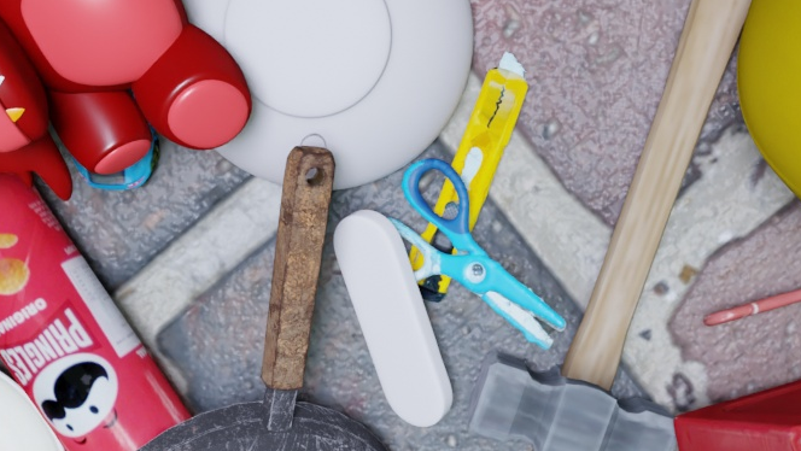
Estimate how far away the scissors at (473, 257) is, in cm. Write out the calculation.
Opposite edges: (413, 162), (547, 349)
Physical size across the view ≈ 13.1 cm
Size in the image = √((547 − 413)² + (349 − 162)²) = 230 px
Focal length ≈ 1110 px
Distance from the camera = focal length × physical size ÷ size in the image = 1110 × 13.1 ÷ 230 = 63.2 cm
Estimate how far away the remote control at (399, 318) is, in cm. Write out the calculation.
Opposite edges: (356, 211), (429, 426)
Physical size across the view ≈ 13.4 cm
Size in the image = √((429 − 356)² + (426 − 211)²) = 227 px
Distance from the camera = focal length × physical size ÷ size in the image = 1110 × 13.4 ÷ 227 = 65.5 cm
